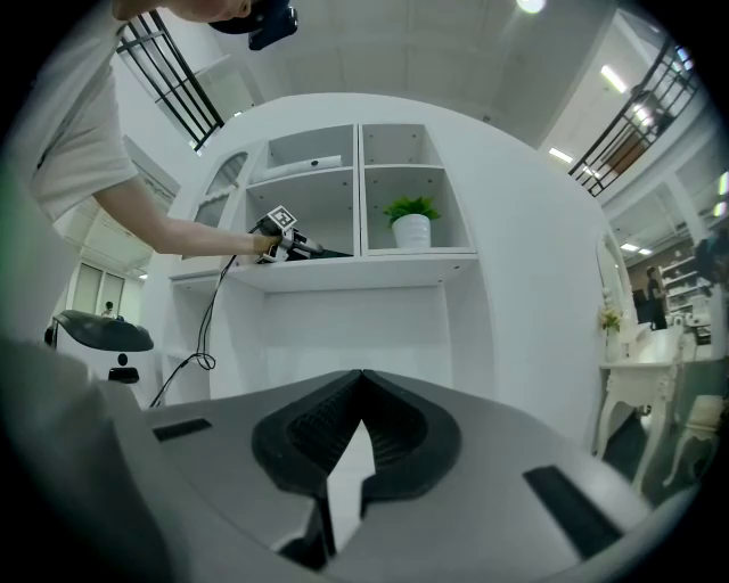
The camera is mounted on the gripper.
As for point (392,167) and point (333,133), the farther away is point (333,133).
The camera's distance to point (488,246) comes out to 60 cm.
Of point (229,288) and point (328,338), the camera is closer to point (229,288).
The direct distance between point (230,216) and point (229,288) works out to 23 cm.
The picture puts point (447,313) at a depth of 56 cm.
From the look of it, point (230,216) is 43 cm from the camera.
